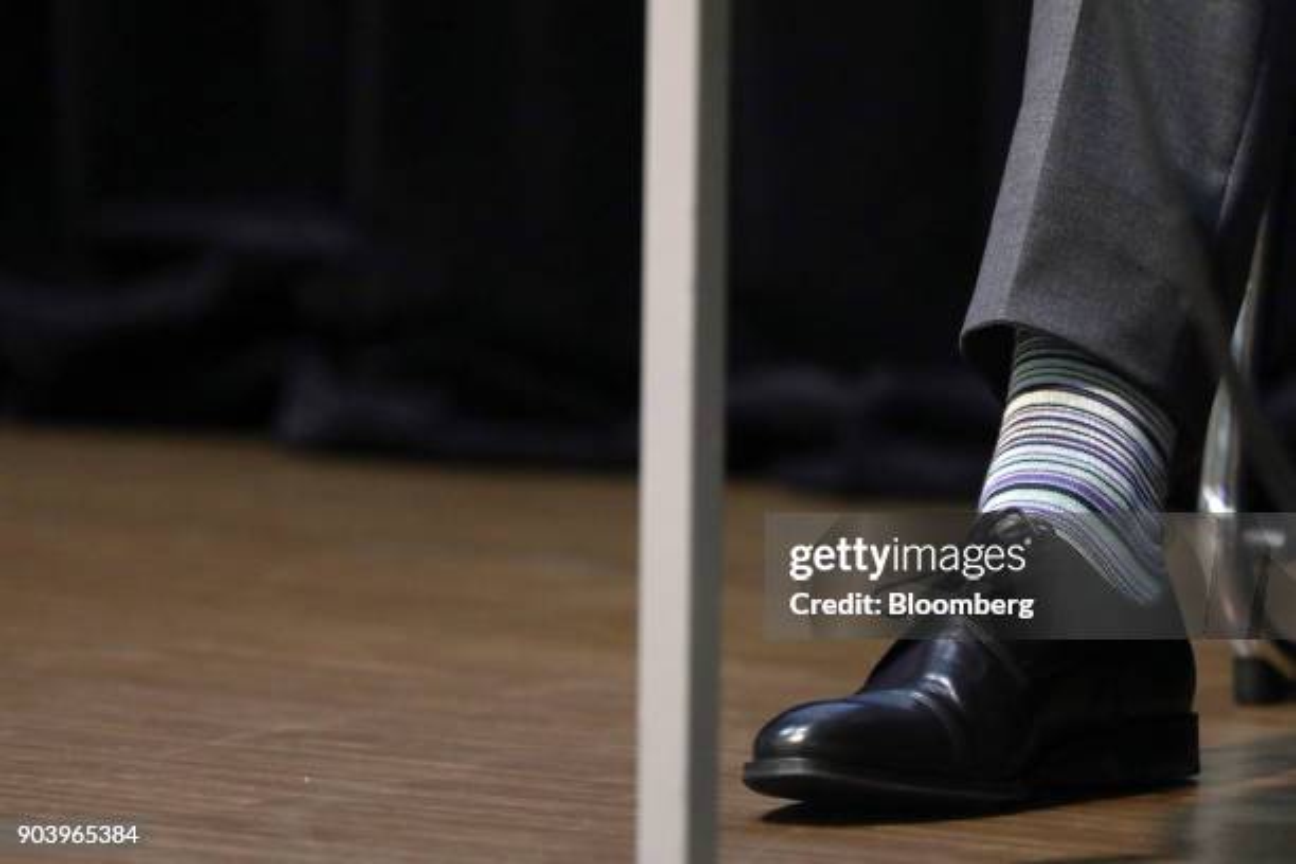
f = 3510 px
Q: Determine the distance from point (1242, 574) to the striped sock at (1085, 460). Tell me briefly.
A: Roughly 0.8 feet in a straight line.
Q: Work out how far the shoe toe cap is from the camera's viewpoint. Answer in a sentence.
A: It's 6.0 feet away.
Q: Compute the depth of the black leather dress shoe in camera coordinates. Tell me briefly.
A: Close to 6.2 feet.
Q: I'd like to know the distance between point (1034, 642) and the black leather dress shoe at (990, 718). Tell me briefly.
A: Roughly 0.2 feet.
